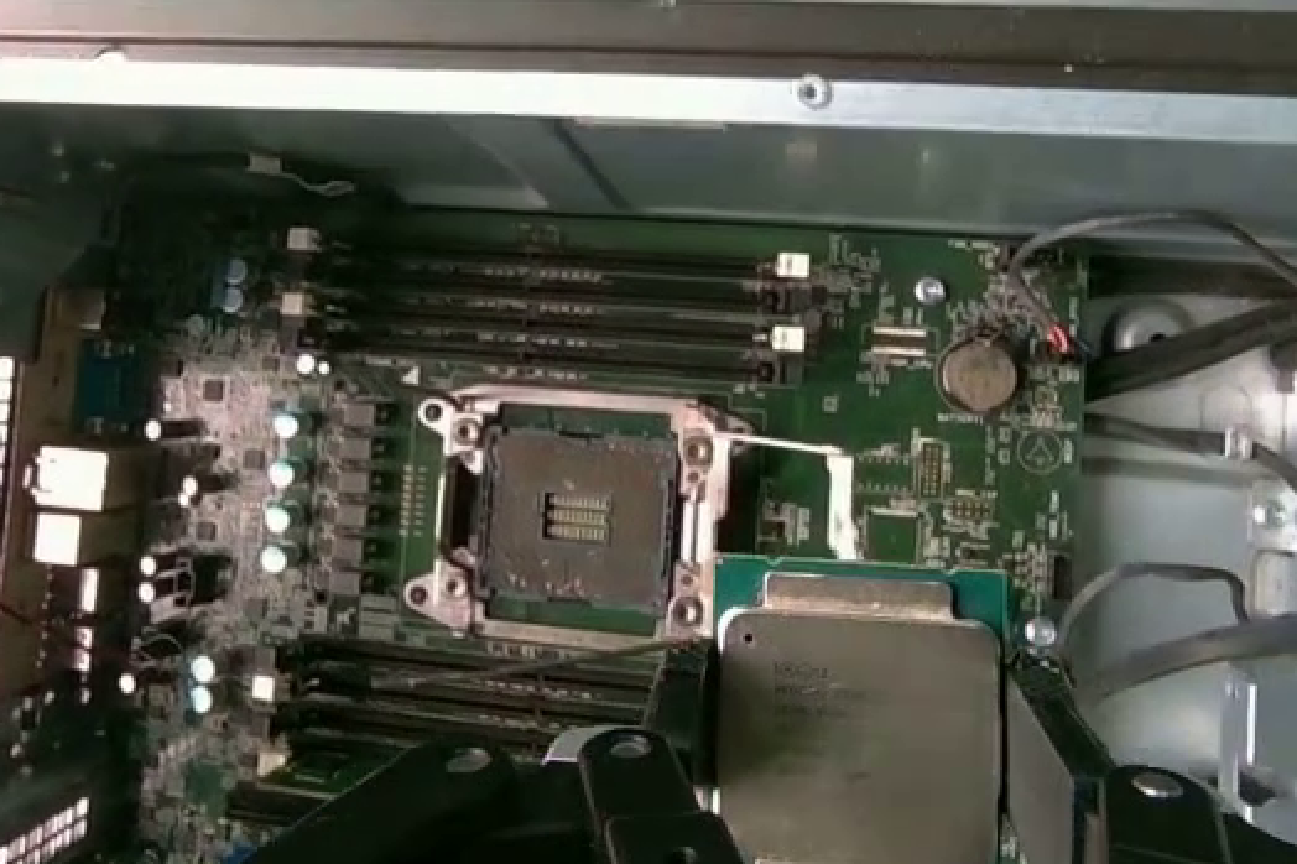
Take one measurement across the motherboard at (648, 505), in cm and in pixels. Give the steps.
Physical size: about 27.9 cm
Edge pixels: (141, 544), (1074, 473)
Apparent size = sqrt((1074 - 141)^2 + (544 - 473)^2) = 936 px
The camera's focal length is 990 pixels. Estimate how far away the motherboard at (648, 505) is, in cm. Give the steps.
Distance = focal length * physical size / apparent size = 990 * 27.9 / 936 = 29.5 cm
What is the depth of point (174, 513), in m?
0.306
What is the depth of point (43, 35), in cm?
16.1
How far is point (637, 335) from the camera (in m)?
0.286
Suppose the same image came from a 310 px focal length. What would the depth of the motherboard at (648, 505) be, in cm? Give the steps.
Distance = focal length * physical size / apparent size = 310 * 27.9 / 936 = 9.2 cm
